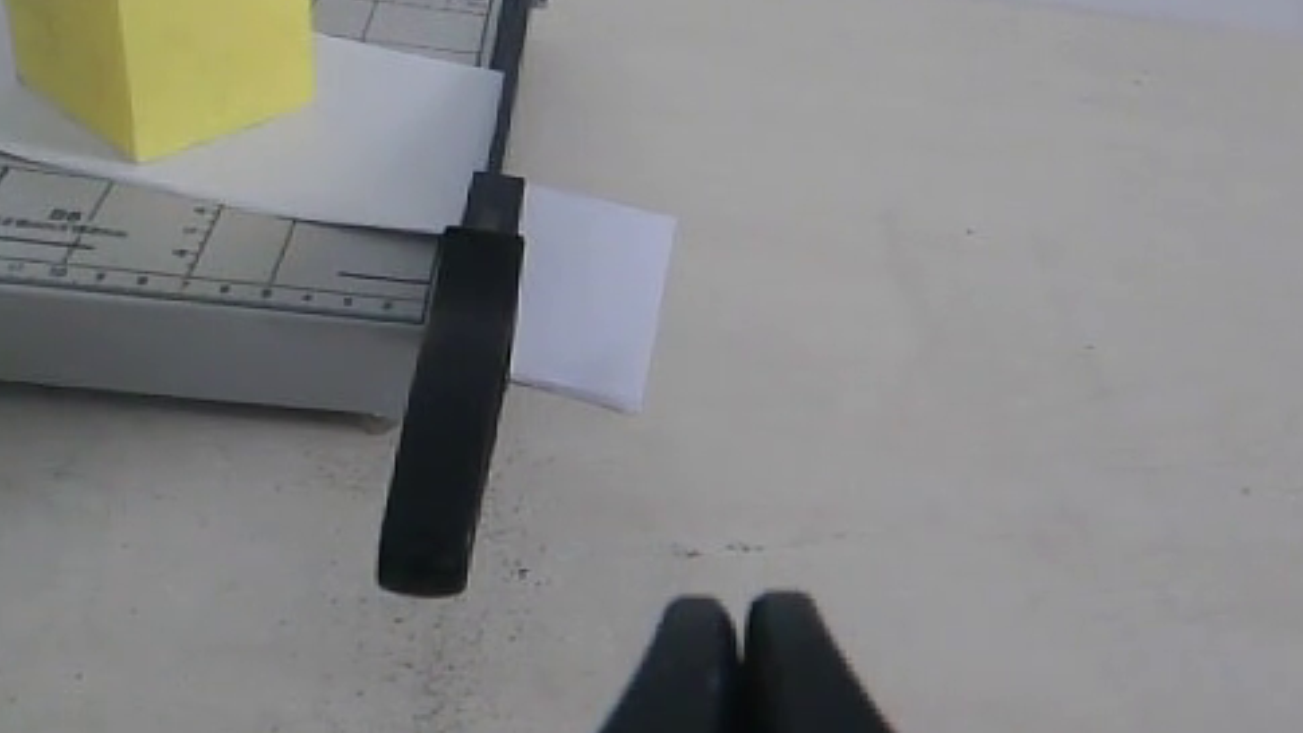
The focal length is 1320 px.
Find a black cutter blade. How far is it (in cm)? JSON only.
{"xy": [460, 353], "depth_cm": 29.5}
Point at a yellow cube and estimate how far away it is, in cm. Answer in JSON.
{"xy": [154, 1], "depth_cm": 35.5}
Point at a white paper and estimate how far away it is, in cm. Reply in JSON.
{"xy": [350, 151], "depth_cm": 40.1}
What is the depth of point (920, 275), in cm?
47.5
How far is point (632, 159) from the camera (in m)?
0.50
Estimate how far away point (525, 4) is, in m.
0.49
